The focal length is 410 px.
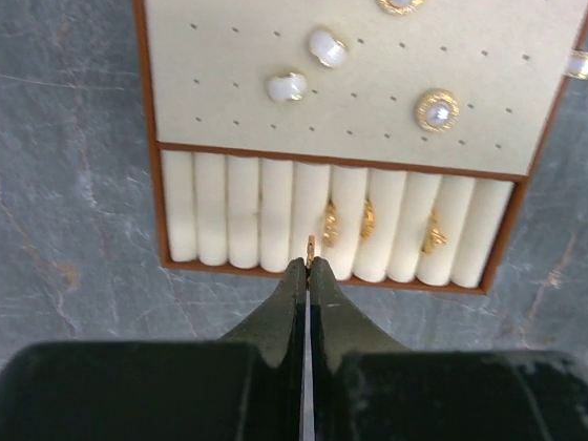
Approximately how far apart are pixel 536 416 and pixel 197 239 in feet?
0.570

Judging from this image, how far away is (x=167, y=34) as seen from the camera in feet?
0.475

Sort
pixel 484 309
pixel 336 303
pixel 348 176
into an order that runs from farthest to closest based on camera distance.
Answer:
pixel 484 309 > pixel 348 176 > pixel 336 303

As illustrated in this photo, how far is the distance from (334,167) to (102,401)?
142mm

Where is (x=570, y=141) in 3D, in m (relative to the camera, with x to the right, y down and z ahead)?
(0.123, -0.035, 0.175)

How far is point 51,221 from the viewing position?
216 mm

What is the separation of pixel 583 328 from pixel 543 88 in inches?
6.32

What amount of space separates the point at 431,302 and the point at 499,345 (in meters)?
0.057

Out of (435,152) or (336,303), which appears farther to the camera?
(435,152)

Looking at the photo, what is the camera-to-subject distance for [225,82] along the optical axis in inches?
5.96

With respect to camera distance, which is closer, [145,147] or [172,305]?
[145,147]

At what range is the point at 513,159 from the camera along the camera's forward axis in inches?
6.19

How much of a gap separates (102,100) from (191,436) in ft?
0.596

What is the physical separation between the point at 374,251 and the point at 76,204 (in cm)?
14.8

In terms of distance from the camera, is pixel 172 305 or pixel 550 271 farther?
pixel 172 305

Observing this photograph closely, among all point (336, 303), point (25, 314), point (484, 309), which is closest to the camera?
point (336, 303)

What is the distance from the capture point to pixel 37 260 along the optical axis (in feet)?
0.754

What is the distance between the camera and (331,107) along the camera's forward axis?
153mm

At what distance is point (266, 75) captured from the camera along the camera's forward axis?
5.87 inches

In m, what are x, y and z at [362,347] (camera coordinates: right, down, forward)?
(0.012, 0.023, 0.074)

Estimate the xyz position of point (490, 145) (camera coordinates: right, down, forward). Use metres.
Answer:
(0.076, -0.029, 0.155)

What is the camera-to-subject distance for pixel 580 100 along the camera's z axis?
0.545 ft

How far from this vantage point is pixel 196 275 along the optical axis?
0.747 feet
